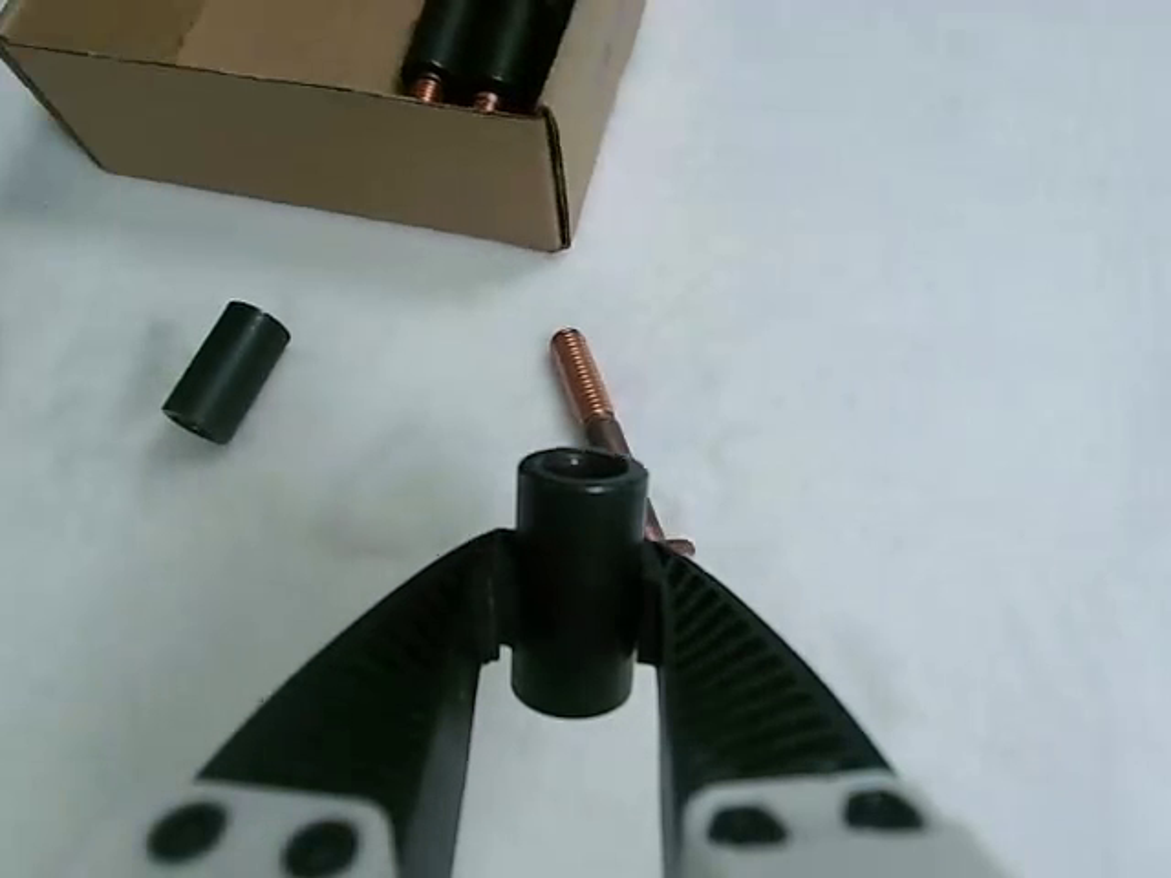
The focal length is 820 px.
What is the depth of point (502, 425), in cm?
21.8
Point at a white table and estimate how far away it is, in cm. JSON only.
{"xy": [952, 277], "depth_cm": 22.9}
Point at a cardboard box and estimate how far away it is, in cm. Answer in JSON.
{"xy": [330, 154], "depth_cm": 22.1}
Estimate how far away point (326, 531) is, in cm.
20.8
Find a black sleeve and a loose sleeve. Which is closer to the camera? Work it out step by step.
Black sleeve: at (579, 547), depth ≈ 12.3 cm
Loose sleeve: at (227, 372), depth ≈ 21.0 cm
Depths: 12.3 < 21.0
Answer: black sleeve
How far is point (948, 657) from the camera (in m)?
0.190
